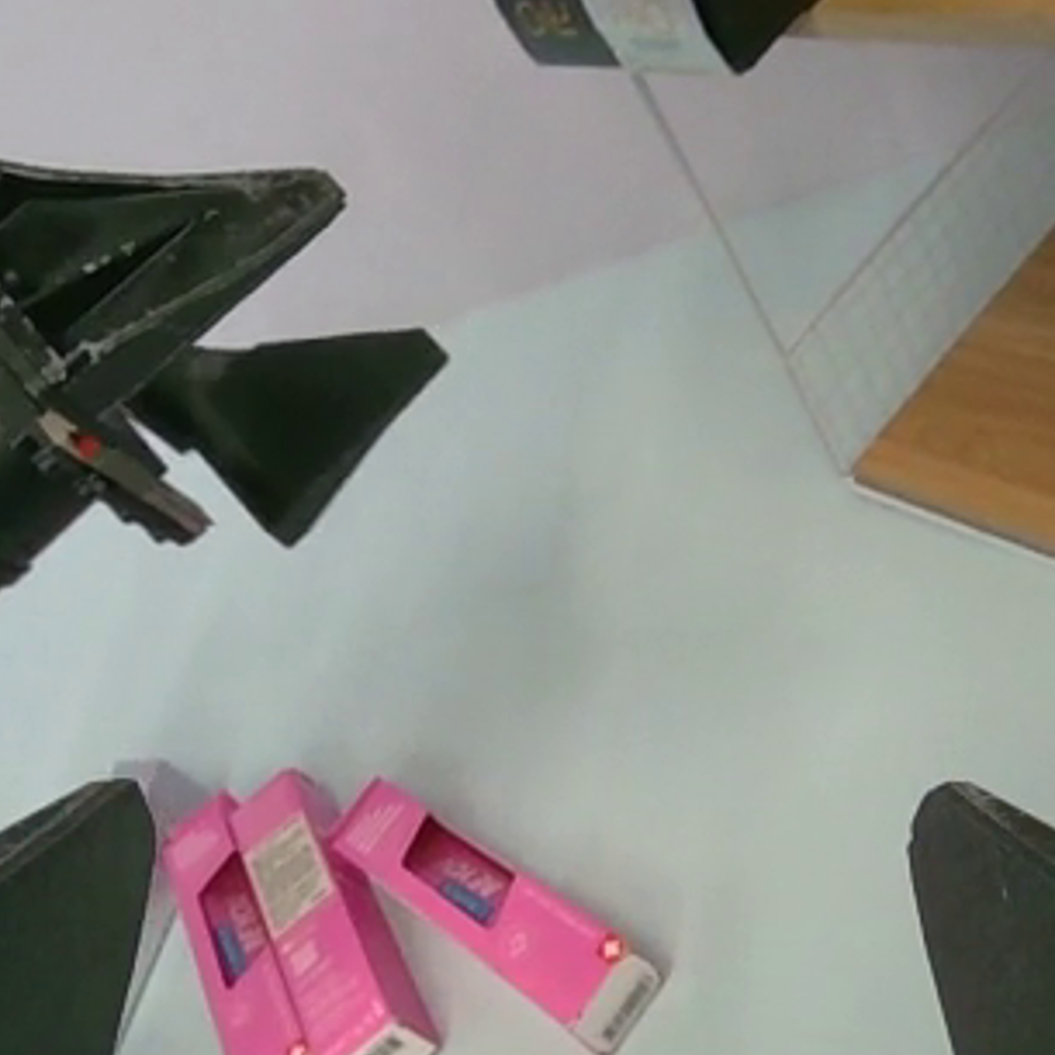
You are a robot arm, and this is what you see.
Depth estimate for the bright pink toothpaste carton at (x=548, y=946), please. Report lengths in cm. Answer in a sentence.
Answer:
The camera sees the bright pink toothpaste carton at (x=548, y=946) at a depth of 49.5 centimetres.
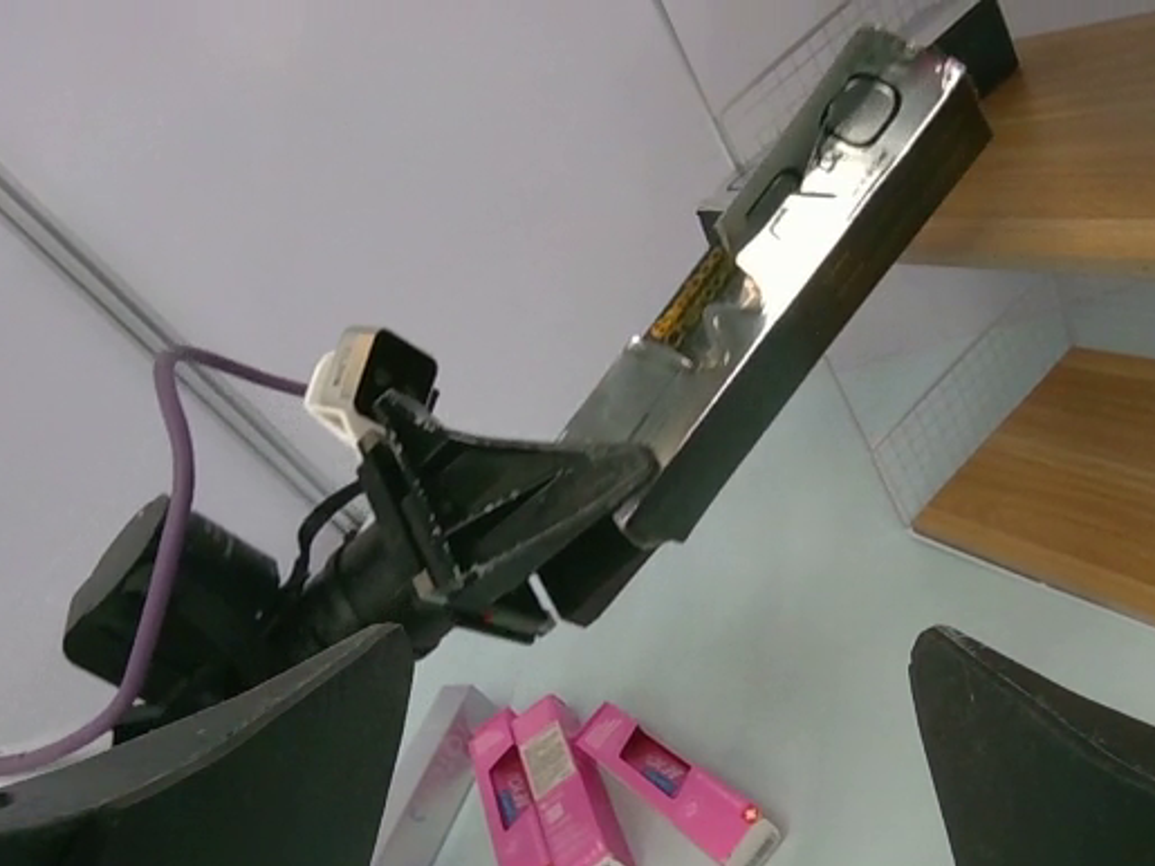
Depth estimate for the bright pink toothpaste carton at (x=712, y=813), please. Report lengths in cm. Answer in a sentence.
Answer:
The camera sees the bright pink toothpaste carton at (x=712, y=813) at a depth of 50.3 centimetres.
